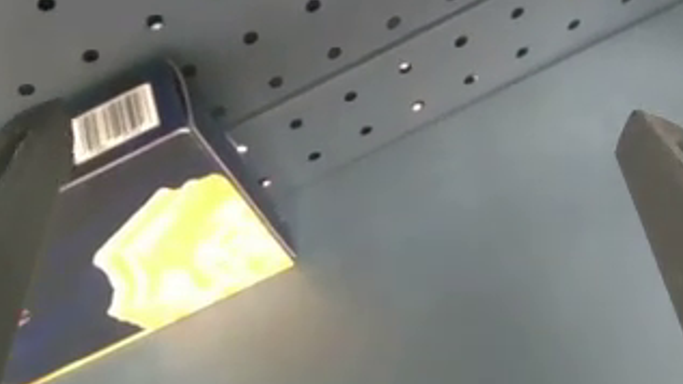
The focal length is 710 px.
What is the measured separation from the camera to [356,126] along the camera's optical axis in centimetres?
29.3

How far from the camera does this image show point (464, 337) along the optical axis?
0.869 ft

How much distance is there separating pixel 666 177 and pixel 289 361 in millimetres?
188

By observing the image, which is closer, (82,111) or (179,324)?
(82,111)

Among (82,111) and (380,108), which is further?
(380,108)

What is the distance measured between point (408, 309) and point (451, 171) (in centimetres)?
6.3

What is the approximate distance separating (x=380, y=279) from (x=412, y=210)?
0.033 meters

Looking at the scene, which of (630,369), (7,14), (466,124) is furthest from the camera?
(466,124)

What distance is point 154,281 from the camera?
260mm

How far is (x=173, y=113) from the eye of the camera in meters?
0.208

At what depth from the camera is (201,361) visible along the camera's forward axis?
0.926 feet

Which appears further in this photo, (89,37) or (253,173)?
(253,173)

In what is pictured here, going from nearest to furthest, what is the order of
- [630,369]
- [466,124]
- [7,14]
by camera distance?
[7,14], [630,369], [466,124]

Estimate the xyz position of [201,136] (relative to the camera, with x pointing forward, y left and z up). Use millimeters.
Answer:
(211, 42, 17)

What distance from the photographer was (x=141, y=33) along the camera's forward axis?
218 millimetres

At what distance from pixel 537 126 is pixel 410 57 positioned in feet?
0.219

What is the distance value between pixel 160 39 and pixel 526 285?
15.9cm

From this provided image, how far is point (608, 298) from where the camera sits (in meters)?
0.260

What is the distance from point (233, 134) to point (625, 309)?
0.155 metres

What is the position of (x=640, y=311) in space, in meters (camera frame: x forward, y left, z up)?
(0.255, -0.104, -0.042)

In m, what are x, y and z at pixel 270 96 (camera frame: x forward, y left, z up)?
(0.262, 0.027, 0.036)

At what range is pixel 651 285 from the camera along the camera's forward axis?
25.9 cm

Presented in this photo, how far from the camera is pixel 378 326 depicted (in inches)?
10.79
